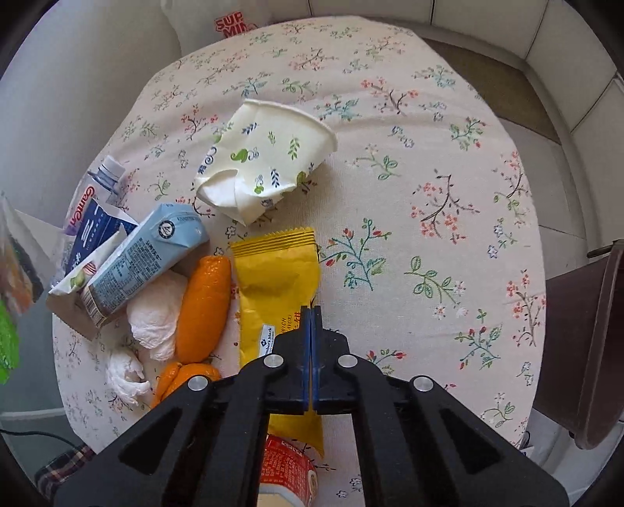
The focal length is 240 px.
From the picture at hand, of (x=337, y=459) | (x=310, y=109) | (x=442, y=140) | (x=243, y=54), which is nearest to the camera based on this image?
(x=337, y=459)

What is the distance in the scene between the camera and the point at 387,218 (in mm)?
151

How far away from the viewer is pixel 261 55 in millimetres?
219

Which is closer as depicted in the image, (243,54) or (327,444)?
(327,444)

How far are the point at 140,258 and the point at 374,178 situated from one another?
6.45 inches

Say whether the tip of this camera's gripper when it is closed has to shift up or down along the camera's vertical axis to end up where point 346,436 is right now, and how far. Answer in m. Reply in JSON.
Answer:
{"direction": "down", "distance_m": 0.082}

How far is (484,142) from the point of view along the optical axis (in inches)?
6.06

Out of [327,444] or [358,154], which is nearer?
[327,444]

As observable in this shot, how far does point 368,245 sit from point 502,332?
0.384 feet

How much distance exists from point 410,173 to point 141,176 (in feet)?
0.85

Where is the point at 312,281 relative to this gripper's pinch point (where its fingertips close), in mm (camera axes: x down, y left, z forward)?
(-22, 1, 6)

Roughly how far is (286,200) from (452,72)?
242mm

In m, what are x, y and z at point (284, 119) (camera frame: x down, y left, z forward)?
(-0.087, 0.018, 0.136)

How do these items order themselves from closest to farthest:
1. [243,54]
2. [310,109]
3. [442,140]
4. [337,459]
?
[337,459]
[442,140]
[310,109]
[243,54]

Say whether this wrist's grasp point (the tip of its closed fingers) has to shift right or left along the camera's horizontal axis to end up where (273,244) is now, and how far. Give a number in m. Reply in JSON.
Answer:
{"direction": "left", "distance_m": 0.024}

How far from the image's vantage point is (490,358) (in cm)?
11.9

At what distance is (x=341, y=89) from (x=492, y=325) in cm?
22.9

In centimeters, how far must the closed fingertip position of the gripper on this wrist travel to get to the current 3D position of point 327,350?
4.0

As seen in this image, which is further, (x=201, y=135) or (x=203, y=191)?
(x=201, y=135)

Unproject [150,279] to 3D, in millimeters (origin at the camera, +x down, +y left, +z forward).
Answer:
(15, 101, 126)

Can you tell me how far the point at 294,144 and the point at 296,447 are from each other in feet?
0.65

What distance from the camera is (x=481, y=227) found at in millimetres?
140

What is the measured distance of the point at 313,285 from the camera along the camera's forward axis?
135 mm

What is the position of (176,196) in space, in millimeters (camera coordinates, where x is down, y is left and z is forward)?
(-51, 118, 183)

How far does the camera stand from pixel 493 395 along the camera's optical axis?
0.11 meters

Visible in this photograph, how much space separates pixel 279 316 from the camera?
0.446 ft

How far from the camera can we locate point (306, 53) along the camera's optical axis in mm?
207
